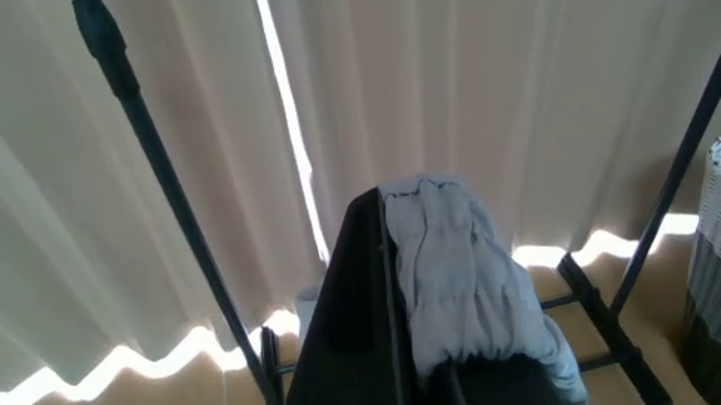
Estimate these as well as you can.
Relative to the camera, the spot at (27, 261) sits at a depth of 89.6 cm.
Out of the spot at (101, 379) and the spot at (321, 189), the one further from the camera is the spot at (101, 379).
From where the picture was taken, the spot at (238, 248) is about 98.1 cm away.
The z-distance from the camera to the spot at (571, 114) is 93.9 cm.
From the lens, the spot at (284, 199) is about 86.9 cm away.
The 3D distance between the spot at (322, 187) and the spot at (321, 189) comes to 0.4 cm.
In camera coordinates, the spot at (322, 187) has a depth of 87.1 cm.
